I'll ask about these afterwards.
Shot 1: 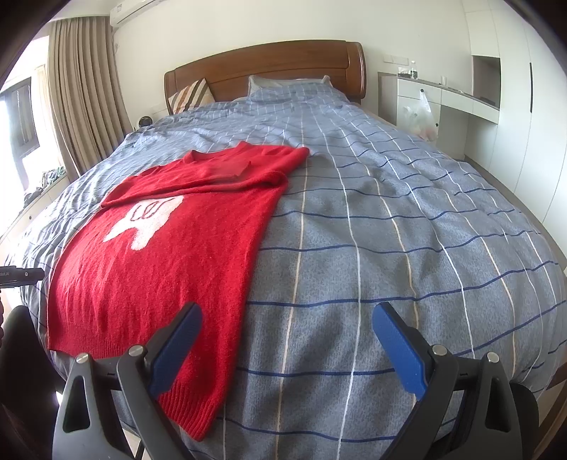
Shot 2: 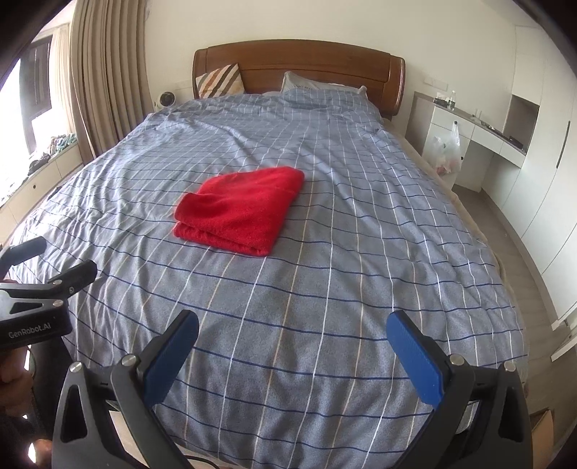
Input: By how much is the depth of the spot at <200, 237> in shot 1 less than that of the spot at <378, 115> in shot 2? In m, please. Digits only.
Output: 1.011
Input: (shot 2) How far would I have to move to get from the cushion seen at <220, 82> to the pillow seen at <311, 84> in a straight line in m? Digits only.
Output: 0.754
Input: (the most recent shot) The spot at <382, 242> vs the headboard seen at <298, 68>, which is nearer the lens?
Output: spot at <382, 242>
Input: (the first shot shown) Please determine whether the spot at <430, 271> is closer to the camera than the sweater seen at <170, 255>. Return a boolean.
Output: True
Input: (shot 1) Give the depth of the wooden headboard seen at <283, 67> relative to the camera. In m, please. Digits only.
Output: 1.355
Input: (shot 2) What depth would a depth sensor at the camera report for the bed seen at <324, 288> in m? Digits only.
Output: 0.301
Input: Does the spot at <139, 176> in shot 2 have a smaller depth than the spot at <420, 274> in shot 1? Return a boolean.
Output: False
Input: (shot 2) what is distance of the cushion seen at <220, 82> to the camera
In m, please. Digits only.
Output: 1.387
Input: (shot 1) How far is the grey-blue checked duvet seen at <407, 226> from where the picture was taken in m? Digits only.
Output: 0.202
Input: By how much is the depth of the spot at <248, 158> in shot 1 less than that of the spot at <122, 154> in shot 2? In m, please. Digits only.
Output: 0.306
